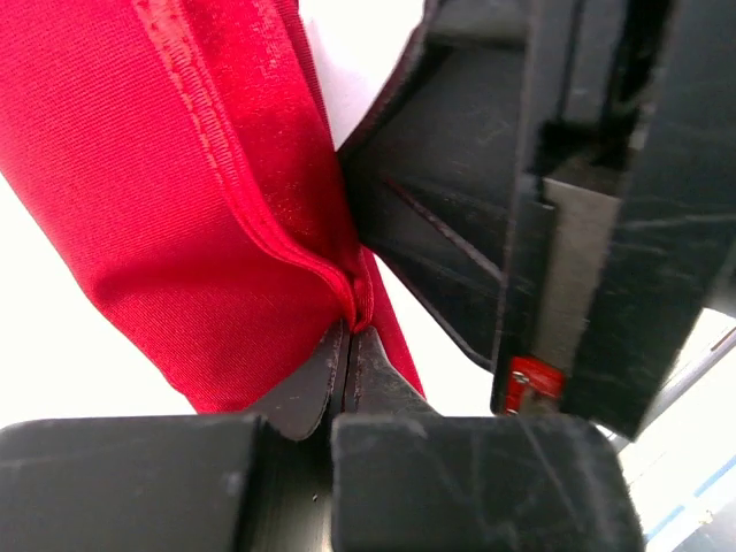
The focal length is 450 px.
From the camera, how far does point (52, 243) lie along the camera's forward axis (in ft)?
0.376

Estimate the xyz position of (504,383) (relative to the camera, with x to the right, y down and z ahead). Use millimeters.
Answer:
(22, 17, 75)

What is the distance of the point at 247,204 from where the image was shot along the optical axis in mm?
101

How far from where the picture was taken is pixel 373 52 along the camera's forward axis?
0.133 metres

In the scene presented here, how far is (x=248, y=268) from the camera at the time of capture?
119 millimetres

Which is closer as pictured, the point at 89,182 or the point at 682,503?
the point at 89,182

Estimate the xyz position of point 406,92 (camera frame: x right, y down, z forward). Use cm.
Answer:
(0.7, -3.6, 8.6)

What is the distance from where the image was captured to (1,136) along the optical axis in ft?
0.330

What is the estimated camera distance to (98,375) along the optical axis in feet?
0.474

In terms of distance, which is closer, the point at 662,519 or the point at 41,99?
the point at 41,99

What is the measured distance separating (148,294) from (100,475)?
0.319 feet

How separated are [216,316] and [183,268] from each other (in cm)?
1.6

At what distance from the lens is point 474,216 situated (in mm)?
88

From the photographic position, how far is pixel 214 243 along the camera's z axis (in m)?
0.112

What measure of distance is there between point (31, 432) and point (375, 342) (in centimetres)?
9.3

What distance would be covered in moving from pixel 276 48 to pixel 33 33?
4.9 centimetres

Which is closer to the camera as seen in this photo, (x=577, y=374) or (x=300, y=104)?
(x=577, y=374)

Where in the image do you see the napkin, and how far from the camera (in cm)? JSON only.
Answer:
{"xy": [219, 173], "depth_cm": 9.9}
